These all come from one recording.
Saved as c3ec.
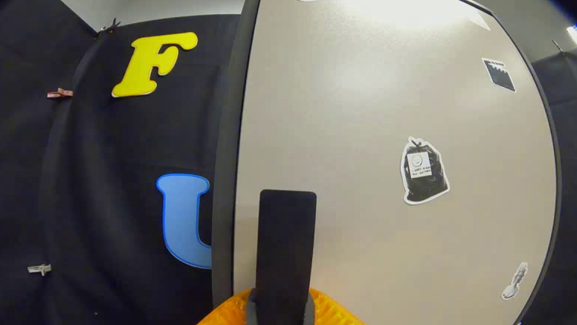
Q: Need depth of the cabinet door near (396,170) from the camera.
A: About 150 mm
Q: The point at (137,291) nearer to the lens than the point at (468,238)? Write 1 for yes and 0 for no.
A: 0
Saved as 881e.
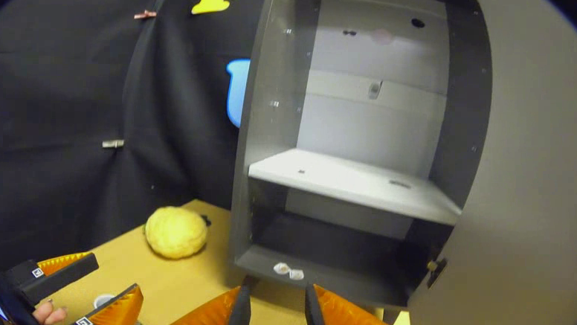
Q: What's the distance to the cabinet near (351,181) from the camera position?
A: About 362 mm
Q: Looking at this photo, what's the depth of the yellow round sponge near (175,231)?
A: About 491 mm
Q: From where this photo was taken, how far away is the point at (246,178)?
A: About 363 mm
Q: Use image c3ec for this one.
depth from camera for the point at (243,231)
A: About 145 mm
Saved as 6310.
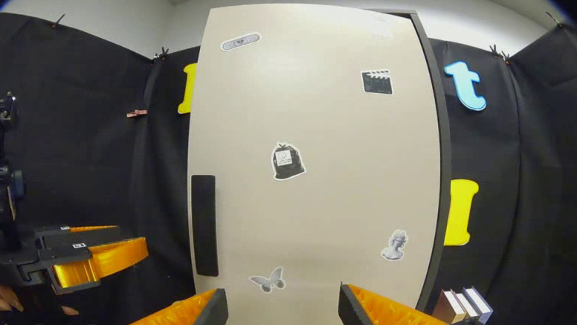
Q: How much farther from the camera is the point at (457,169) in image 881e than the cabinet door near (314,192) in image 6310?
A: 55 mm
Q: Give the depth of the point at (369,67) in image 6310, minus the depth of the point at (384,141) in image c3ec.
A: 151 mm
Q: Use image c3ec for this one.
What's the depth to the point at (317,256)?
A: About 140 mm
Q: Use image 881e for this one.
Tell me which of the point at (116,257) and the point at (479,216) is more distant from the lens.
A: The point at (116,257)
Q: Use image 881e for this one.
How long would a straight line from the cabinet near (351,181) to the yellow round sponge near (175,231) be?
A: About 413 mm
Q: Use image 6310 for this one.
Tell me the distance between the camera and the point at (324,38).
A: About 315 mm
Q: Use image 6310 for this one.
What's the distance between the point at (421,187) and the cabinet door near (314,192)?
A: About 143 mm
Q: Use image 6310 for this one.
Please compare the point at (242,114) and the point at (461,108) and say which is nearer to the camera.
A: The point at (242,114)
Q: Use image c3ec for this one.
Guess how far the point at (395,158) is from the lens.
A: About 152 mm
